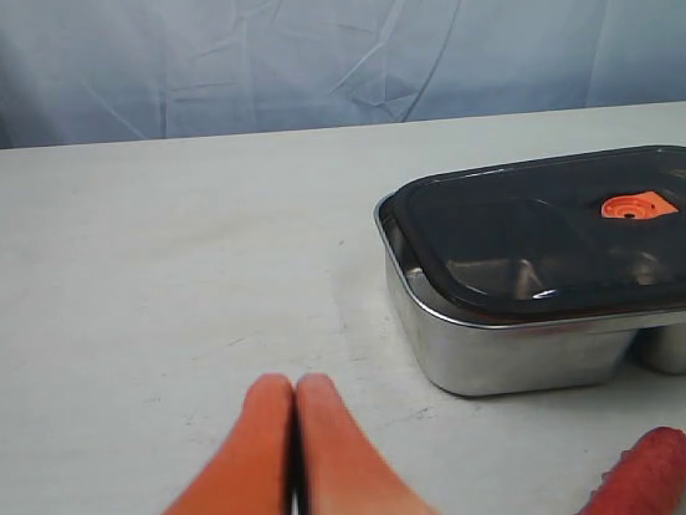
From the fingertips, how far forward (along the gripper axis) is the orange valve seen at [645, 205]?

0.232 m.

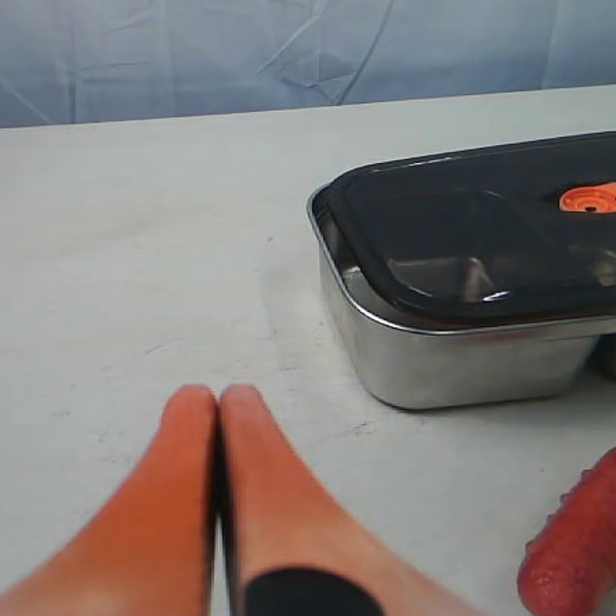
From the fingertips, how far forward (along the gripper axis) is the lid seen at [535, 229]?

0.216 m.

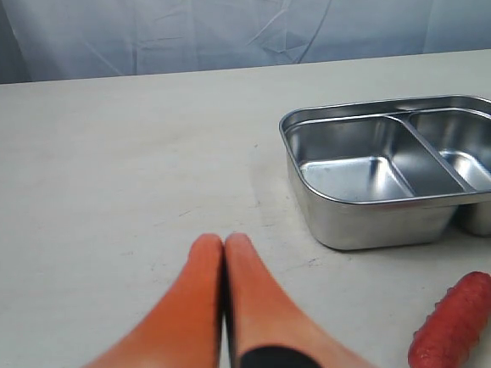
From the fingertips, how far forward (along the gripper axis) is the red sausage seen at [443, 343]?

0.091 m.

